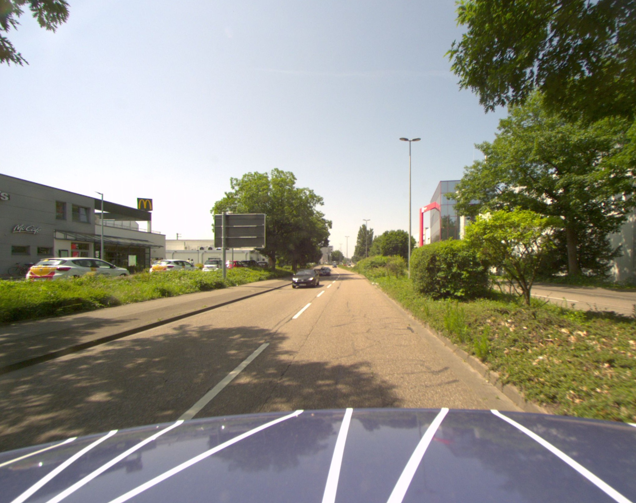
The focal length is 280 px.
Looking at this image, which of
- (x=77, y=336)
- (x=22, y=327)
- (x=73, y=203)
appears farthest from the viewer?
(x=73, y=203)

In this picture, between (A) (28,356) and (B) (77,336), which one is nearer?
(A) (28,356)

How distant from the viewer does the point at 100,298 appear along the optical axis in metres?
10.5

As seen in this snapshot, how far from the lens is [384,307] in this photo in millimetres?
10514

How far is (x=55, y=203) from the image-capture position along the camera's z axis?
2815 cm

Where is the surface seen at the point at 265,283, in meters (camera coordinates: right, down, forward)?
(-4.23, 2.75, 24.47)

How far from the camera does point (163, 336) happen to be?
24.7 ft

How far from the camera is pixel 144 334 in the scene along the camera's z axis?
25.2 ft

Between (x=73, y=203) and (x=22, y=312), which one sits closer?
(x=22, y=312)

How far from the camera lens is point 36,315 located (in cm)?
838

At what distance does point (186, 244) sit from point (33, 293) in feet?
224

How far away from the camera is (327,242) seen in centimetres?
5110

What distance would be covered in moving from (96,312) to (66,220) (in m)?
25.1

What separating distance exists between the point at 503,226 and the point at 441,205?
51.8 m

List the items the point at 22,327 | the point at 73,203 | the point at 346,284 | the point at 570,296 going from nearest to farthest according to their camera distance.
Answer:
the point at 22,327 → the point at 570,296 → the point at 346,284 → the point at 73,203

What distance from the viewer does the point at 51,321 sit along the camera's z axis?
28.3ft

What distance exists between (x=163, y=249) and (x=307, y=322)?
39607 mm

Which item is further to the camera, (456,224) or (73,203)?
(456,224)

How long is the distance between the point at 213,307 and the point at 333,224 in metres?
39.0

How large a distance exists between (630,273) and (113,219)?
186ft

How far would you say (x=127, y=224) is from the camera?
1524 inches

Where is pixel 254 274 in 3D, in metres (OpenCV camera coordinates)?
(-5.60, 2.18, 26.74)

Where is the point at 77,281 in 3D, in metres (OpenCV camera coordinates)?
(-9.99, 1.30, 13.12)
